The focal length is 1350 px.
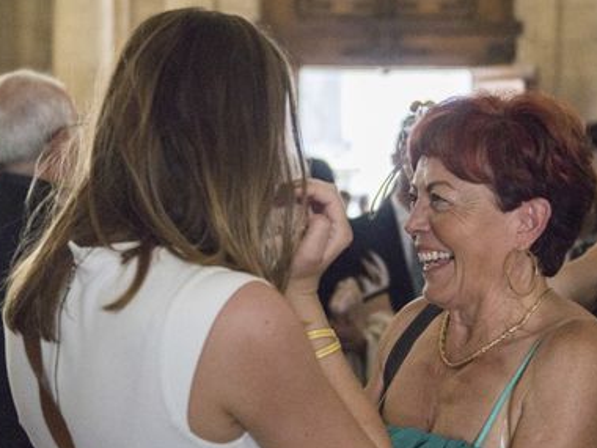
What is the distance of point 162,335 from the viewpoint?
1.73m

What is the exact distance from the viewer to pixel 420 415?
8.06 ft

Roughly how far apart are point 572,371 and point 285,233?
1.72 ft

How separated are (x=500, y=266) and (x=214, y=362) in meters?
0.81

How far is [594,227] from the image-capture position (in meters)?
4.89

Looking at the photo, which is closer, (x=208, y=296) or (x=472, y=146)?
(x=208, y=296)

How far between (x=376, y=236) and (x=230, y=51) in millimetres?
3420

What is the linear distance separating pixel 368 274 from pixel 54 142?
1904 mm

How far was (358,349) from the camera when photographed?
209 inches

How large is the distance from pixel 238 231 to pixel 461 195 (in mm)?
614

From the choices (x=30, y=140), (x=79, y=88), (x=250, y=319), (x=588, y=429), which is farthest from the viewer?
(x=79, y=88)

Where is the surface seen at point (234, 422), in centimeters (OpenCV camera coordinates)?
(-8, 26, 178)

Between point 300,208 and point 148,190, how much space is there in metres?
0.23

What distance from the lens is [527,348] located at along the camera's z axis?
2.27 metres

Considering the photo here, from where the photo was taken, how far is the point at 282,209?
195 cm

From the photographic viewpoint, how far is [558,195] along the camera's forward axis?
92.2 inches

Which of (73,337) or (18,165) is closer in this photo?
(73,337)

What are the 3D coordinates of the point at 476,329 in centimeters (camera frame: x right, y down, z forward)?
(32, 19, 242)

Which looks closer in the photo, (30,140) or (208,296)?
(208,296)

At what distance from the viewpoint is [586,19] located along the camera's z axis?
1200 cm

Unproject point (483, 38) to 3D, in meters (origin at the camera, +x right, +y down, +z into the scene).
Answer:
(1.67, -1.68, 12.28)

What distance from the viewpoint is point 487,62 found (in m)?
12.3

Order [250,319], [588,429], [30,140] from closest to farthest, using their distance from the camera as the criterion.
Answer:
1. [250,319]
2. [588,429]
3. [30,140]
